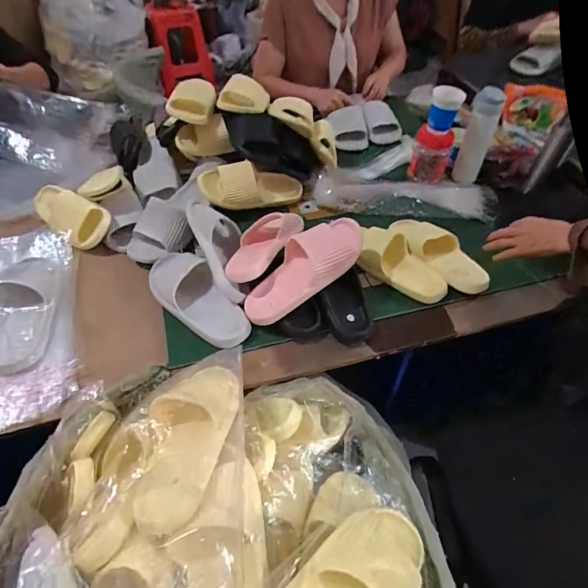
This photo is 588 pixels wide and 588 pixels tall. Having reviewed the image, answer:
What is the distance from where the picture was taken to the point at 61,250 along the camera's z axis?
0.878 meters

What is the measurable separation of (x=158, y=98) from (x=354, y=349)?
1.072m

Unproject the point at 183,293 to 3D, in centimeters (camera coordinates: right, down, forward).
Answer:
(-20.9, -0.1, 76.4)

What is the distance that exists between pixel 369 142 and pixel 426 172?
20.2 centimetres

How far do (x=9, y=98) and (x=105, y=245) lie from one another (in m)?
0.779

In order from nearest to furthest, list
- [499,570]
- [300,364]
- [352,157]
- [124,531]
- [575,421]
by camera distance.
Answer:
[124,531], [300,364], [499,570], [575,421], [352,157]

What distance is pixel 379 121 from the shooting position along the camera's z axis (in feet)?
3.813

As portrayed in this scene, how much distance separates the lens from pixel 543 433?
3.049 feet

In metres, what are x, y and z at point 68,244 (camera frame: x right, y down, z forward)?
(-0.491, -0.109, 0.881)

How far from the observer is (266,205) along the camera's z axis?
38.20 inches

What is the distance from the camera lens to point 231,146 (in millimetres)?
992

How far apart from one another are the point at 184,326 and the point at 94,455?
0.854 feet

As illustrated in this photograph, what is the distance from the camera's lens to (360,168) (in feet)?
3.491

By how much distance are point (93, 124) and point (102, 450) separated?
0.976 meters

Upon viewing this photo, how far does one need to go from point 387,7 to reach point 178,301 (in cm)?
107.1

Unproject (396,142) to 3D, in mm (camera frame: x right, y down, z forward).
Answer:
(298, -442, 1177)

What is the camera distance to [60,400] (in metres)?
0.666

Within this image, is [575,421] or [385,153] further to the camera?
[385,153]

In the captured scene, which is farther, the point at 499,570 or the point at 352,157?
the point at 352,157

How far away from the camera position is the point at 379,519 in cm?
49.3

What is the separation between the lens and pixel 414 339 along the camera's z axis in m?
0.752

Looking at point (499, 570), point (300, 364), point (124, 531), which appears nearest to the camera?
point (124, 531)

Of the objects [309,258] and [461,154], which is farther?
[461,154]
